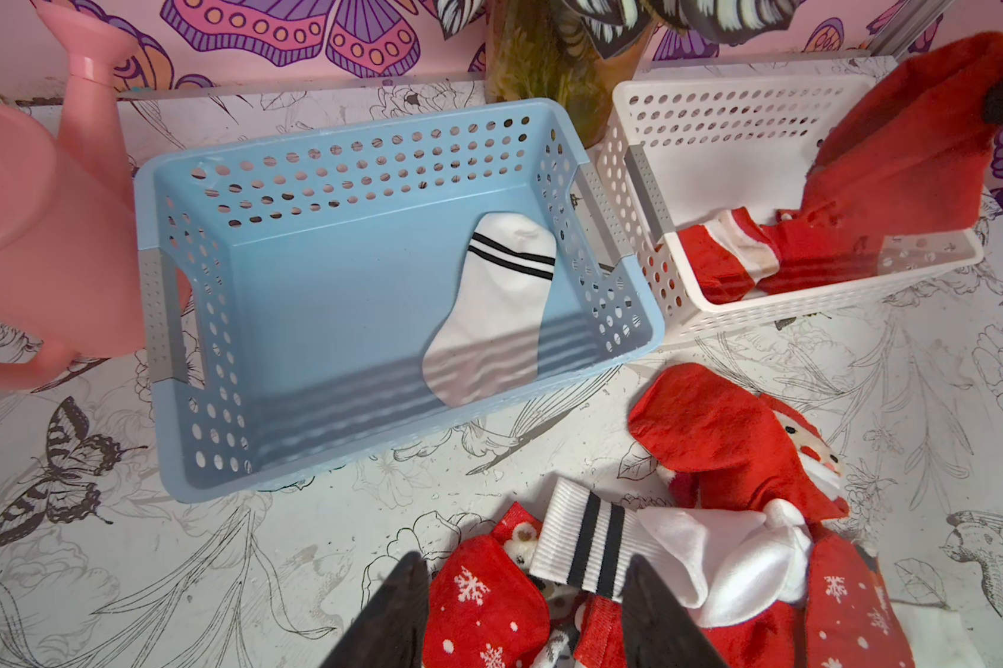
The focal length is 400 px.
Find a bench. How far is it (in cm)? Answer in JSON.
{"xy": [903, 401], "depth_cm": 38.6}
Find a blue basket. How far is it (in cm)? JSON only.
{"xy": [347, 132], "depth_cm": 28.5}
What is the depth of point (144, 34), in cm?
35.5
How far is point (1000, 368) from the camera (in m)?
0.42
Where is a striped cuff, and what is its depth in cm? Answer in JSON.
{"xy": [585, 545], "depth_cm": 26.3}
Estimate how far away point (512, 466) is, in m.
0.31
